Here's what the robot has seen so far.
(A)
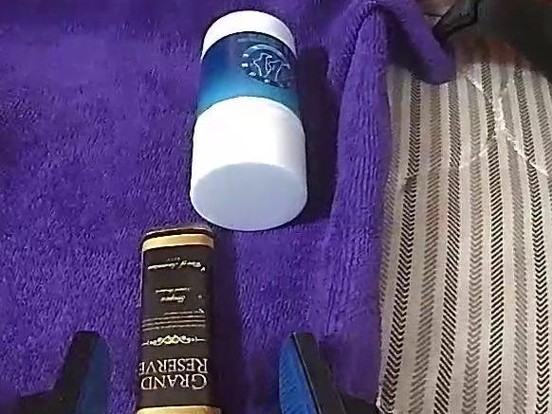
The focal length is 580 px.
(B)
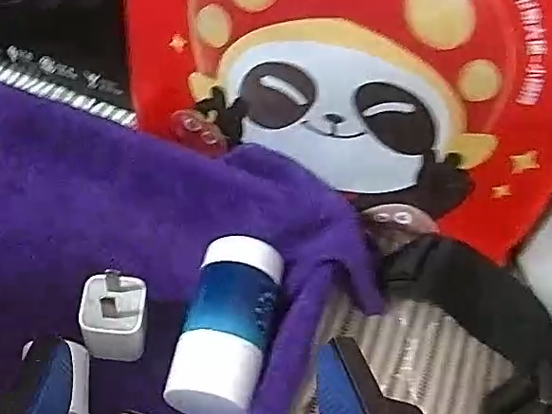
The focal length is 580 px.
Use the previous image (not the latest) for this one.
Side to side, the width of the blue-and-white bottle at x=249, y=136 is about 1.3 inches.
